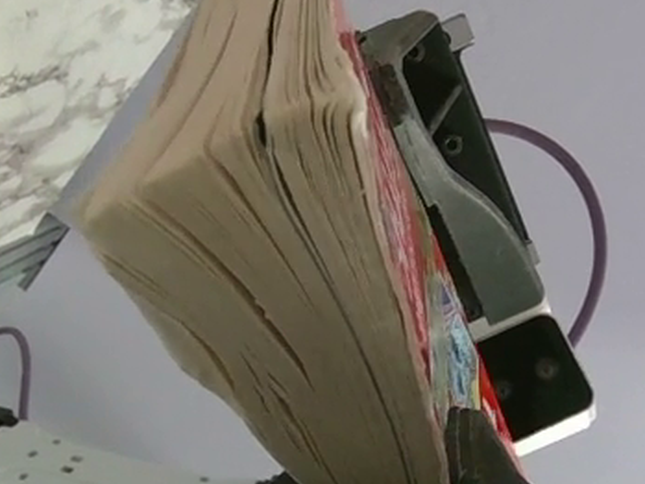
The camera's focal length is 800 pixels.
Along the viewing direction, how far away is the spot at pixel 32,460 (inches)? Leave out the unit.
21.6

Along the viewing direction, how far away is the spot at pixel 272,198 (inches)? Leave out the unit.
3.1

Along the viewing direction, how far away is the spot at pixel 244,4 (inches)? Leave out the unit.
3.8

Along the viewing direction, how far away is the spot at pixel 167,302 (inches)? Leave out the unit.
3.3

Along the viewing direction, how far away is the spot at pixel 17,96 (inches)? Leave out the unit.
22.1

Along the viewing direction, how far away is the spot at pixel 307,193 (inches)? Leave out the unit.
3.1

